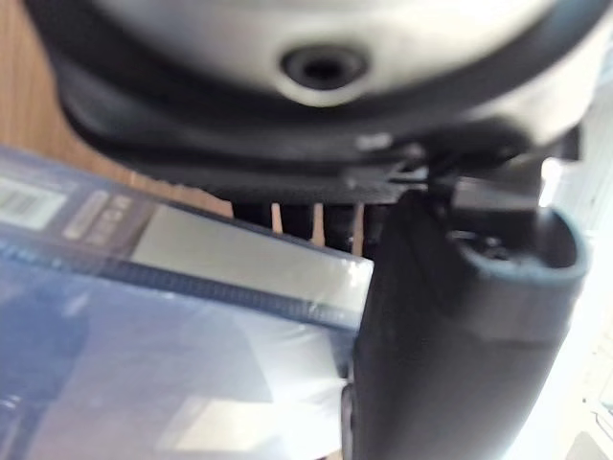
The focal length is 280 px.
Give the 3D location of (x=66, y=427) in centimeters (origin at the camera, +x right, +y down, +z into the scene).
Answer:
(-8.4, 6.0, 9.4)

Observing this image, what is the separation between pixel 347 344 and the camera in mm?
86

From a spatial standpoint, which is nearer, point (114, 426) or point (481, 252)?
point (481, 252)

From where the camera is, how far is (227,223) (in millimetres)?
83

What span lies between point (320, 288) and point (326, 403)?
47 millimetres

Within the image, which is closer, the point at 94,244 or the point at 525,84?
the point at 525,84

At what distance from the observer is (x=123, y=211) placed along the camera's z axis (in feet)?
0.243

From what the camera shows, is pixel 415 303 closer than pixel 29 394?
Yes

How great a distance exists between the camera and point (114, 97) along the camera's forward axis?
1.85 inches

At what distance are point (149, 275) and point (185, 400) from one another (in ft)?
0.159

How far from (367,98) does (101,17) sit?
0.041 m

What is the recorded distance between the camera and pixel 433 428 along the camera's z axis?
0.194 ft

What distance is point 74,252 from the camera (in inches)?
2.60

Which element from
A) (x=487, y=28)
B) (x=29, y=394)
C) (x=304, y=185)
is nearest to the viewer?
(x=487, y=28)

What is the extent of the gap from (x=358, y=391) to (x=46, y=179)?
3.83 inches

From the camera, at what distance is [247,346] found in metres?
0.083

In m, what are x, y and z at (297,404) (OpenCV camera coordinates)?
(-0.008, 0.057, 0.103)

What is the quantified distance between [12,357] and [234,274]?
66mm

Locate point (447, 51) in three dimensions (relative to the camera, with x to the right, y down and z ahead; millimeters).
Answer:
(19, -29, 42)

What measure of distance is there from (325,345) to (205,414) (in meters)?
0.050

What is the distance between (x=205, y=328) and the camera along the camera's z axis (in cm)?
7.8

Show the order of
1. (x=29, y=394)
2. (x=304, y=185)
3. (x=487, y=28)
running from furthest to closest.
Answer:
(x=29, y=394), (x=304, y=185), (x=487, y=28)

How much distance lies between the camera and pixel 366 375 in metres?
0.073
